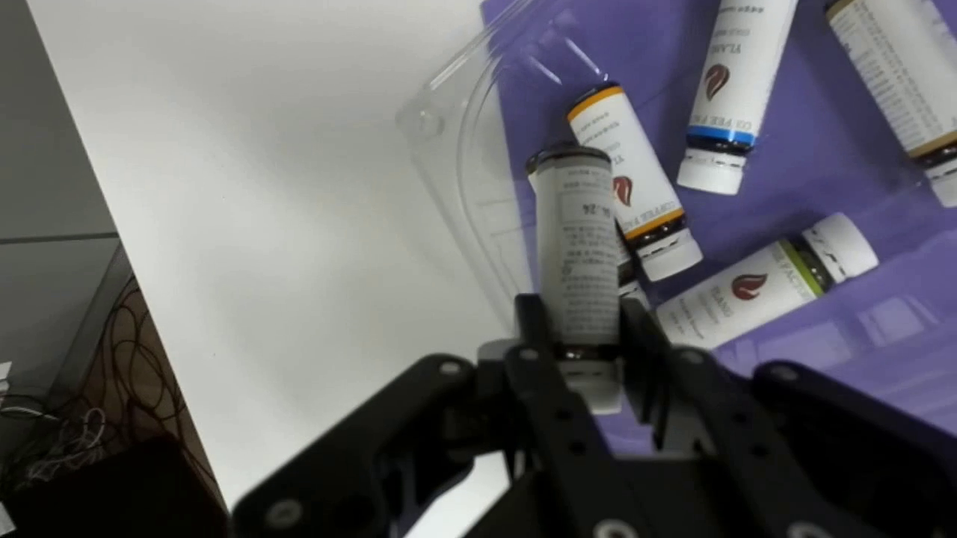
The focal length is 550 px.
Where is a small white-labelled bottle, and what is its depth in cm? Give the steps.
Position in the image: (789, 273)
Endpoints: (750, 255), (780, 315)
Apparent size = sqrt((780 - 750)**2 + (315 - 255)**2) = 67 px
Physical size ~ 2.4 cm
Depth = focal length * physical size / apparent size = 550 * 2.4 / 67 = 19.7 cm
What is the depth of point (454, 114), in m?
0.27
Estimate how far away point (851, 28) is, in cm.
17.5
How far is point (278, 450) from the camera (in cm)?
36.1
